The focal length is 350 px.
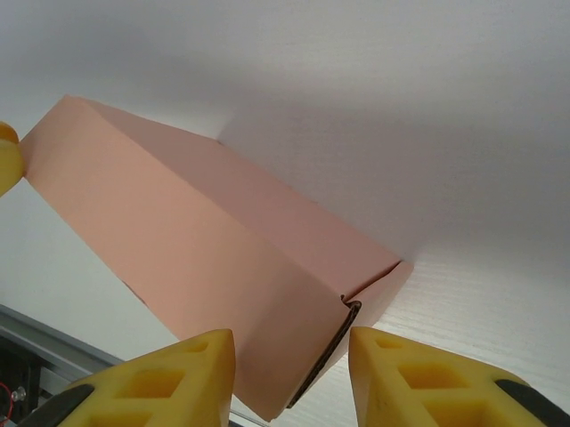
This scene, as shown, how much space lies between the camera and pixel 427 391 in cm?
6.1

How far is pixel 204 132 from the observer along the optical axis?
0.24 meters

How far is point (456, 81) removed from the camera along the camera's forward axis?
17.1 cm

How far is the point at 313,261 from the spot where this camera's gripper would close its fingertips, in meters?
0.03

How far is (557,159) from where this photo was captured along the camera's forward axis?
15.2 cm

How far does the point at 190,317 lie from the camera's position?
109mm

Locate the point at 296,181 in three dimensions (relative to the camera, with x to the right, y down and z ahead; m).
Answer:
(0.006, -0.019, 0.209)

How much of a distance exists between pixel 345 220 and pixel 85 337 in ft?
0.86

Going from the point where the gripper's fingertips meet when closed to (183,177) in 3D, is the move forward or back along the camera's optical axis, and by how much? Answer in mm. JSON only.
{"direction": "forward", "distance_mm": 30}

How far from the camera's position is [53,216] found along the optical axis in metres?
0.32

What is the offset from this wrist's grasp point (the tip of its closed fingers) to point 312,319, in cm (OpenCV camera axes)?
(0.6, -0.7, -0.1)

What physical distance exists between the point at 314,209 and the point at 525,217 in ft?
0.32

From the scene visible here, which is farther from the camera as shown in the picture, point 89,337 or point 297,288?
point 89,337

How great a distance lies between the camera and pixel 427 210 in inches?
6.94

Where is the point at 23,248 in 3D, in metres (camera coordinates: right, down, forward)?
(-0.263, 0.036, 0.344)

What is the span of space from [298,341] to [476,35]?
167mm

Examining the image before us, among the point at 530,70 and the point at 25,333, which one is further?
the point at 25,333

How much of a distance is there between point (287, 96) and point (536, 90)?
0.418 ft

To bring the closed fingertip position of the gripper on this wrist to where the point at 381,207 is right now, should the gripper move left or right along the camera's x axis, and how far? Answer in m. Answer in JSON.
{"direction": "right", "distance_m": 0.050}

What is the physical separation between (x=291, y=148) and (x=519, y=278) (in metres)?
0.14

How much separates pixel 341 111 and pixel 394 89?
0.03m

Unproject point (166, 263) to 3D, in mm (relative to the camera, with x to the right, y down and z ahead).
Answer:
(-40, 17, 116)

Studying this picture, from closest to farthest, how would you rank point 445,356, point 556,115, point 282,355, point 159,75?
1. point 445,356
2. point 282,355
3. point 556,115
4. point 159,75

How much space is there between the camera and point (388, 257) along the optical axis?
16.6 centimetres

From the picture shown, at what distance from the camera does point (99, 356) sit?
29.8 cm

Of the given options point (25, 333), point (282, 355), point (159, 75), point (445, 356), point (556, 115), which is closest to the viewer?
point (445, 356)

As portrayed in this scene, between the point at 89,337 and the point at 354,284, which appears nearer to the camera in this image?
the point at 354,284
